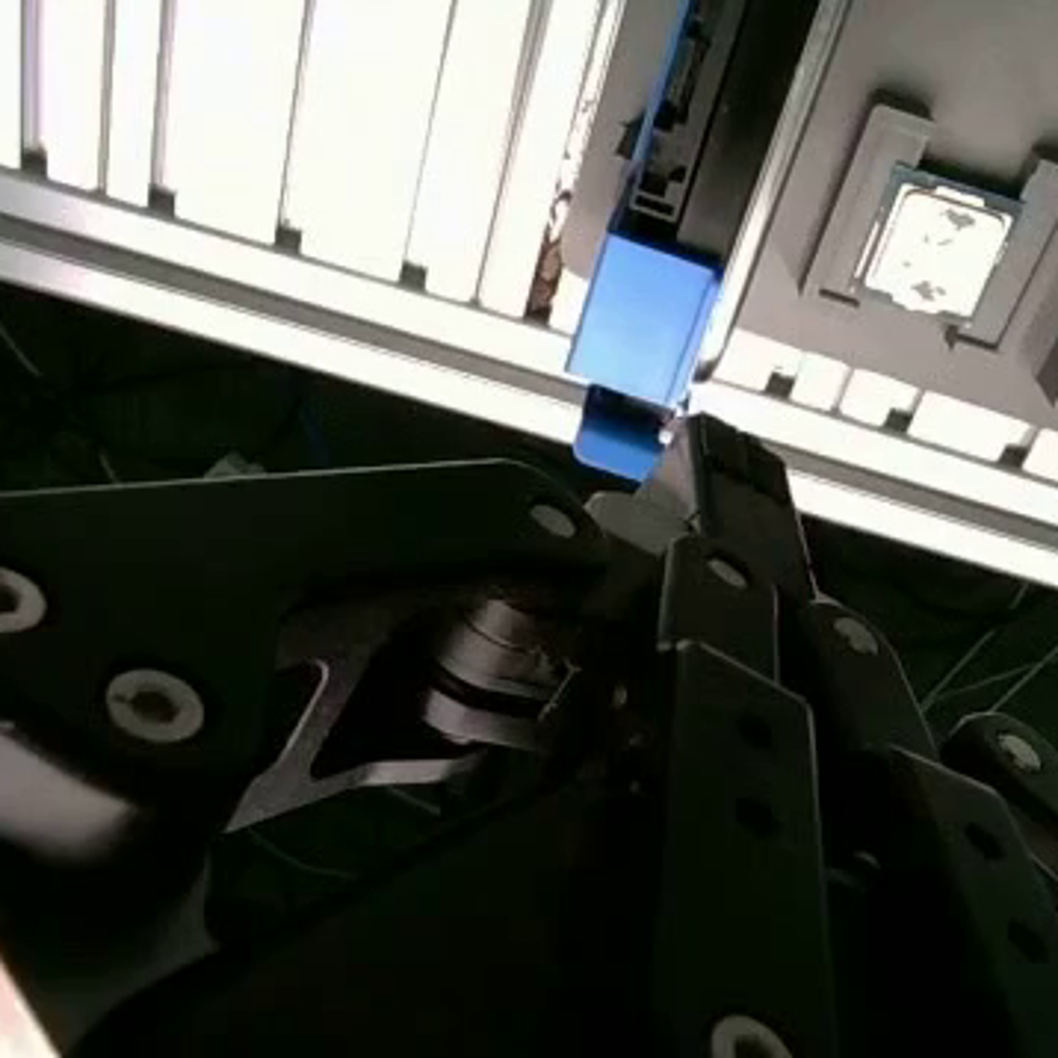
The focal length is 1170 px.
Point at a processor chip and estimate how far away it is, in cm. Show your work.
Location: (935, 246)
Opposite edges: (910, 308), (958, 187)
Size in pixels = √((958 − 910)² + (308 − 187)²) = 130 px
Real size ≈ 3.5 cm
Depth = focal length × real size ÷ size in pixels = 1170 × 3.5 ÷ 130 = 31.5 cm
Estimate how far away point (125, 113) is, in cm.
34.4
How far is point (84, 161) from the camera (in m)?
0.352
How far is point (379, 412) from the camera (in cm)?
130.3
